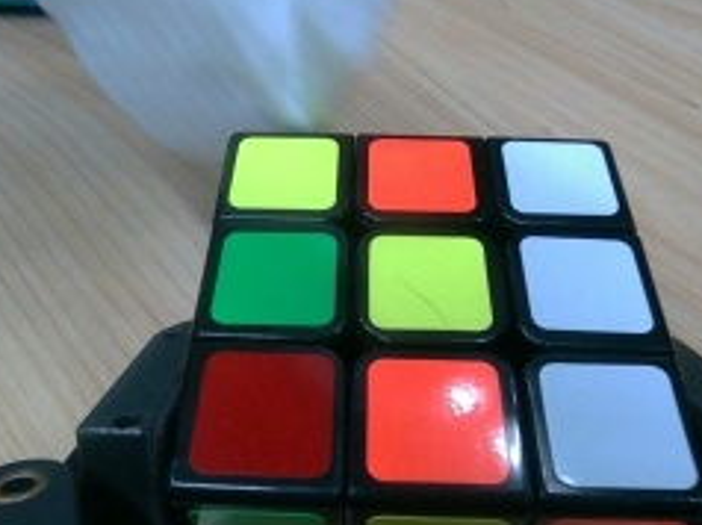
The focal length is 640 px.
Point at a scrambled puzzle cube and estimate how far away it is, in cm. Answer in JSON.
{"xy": [438, 461], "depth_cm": 6.5}
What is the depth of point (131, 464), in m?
0.067
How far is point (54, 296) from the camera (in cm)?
16.9
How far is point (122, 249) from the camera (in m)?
0.180
